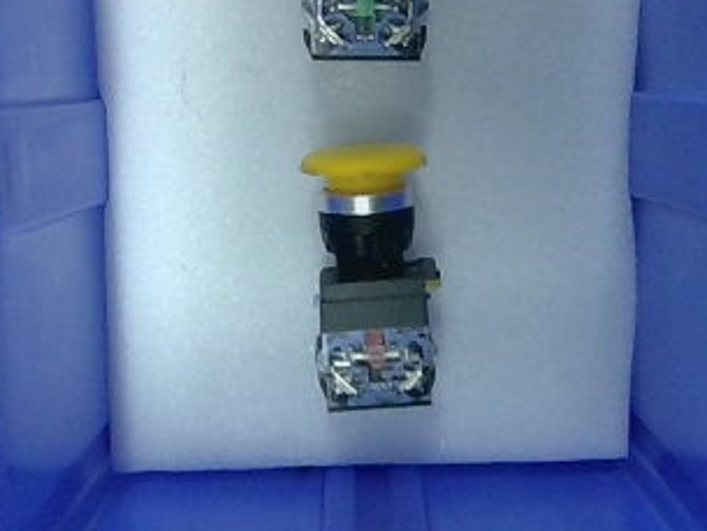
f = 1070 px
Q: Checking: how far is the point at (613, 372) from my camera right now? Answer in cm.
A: Looks like 35.5 centimetres.
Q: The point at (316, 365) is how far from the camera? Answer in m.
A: 0.324 metres.
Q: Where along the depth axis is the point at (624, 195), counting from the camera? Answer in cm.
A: Approximately 34.7 centimetres.
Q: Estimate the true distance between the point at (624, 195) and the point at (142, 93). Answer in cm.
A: 15.9 centimetres
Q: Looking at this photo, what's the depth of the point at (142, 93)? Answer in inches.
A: Looks like 13.5 inches.
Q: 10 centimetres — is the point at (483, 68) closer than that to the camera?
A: No
